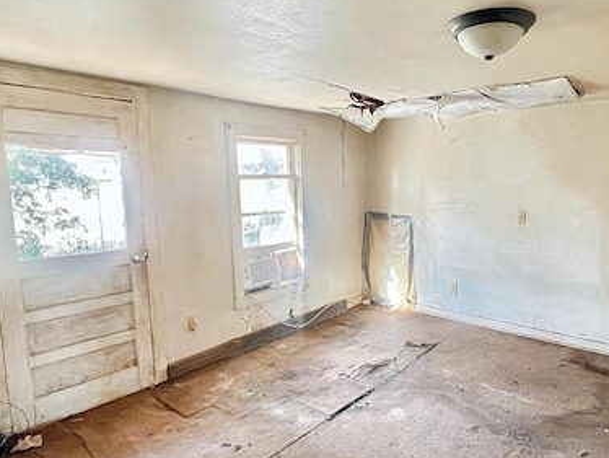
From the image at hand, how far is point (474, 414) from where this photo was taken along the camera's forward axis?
2.60 metres

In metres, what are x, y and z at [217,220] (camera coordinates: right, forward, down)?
(-0.69, 3.68, -0.06)

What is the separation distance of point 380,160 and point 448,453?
3355mm

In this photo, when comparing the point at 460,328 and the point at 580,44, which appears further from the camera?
the point at 460,328

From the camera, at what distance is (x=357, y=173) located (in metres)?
4.91

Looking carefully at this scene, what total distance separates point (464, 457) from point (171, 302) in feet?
7.71

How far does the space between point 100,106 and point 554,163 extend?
358cm

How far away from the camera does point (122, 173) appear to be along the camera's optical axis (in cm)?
311

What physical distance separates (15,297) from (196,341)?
1.30 m

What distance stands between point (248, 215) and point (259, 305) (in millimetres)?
851

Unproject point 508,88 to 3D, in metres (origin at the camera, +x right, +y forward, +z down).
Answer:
(1.48, 2.87, -1.00)

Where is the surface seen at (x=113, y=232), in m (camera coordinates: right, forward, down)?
(-1.27, 3.10, 0.03)

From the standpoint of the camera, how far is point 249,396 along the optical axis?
3060mm

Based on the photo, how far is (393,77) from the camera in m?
2.70

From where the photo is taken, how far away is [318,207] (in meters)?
4.51

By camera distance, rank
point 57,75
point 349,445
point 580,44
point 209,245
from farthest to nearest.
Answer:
point 209,245 → point 57,75 → point 349,445 → point 580,44

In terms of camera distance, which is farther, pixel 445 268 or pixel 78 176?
pixel 445 268

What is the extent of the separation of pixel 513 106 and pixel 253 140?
7.60ft

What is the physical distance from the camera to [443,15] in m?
1.62

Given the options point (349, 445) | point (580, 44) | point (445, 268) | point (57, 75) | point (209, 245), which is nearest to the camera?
point (580, 44)

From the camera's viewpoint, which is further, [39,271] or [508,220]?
[508,220]

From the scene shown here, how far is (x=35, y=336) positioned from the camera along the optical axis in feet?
9.21

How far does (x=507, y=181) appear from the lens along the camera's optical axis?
3829mm
